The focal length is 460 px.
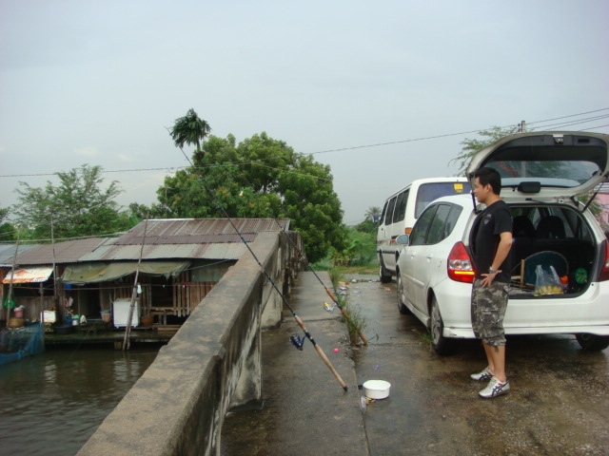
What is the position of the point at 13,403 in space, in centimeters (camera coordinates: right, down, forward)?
(-1082, 653, 1717)

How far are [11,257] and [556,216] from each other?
24.4 metres

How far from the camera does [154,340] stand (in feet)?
71.4

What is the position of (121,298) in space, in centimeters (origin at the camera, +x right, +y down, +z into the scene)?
(-866, 335, 2183)

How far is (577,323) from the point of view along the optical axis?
396cm

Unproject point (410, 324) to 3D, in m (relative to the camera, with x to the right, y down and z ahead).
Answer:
(1.40, 1.28, 6.11)

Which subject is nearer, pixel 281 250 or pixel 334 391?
pixel 334 391

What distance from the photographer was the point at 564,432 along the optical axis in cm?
297

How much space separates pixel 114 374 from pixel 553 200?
1964cm

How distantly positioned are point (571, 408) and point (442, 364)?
1190 millimetres

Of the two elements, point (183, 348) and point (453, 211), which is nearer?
point (183, 348)

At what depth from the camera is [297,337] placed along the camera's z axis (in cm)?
354

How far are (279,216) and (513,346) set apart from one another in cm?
2335

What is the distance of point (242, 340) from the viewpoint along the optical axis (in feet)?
9.19

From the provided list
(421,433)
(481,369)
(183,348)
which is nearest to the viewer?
(183,348)

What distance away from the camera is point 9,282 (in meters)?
21.1

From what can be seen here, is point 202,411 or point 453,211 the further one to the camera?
point 453,211

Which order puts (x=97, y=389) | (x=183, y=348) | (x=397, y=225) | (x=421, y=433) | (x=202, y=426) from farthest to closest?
(x=97, y=389), (x=397, y=225), (x=421, y=433), (x=183, y=348), (x=202, y=426)

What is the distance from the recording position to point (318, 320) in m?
5.73

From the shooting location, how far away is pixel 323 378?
12.4 ft

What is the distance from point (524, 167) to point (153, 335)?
66.5ft

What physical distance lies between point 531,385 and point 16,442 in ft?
52.5

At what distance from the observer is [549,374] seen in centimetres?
399
